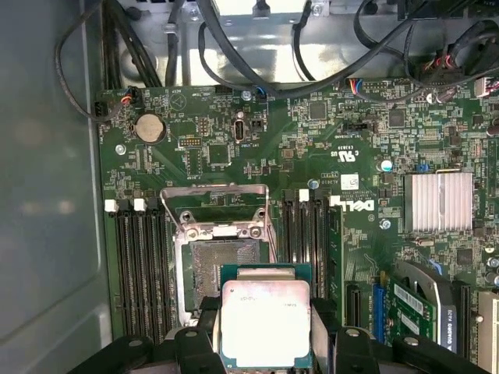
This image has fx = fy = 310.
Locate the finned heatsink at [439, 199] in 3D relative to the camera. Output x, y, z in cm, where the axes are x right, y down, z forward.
13.9, 0.6, 22.4
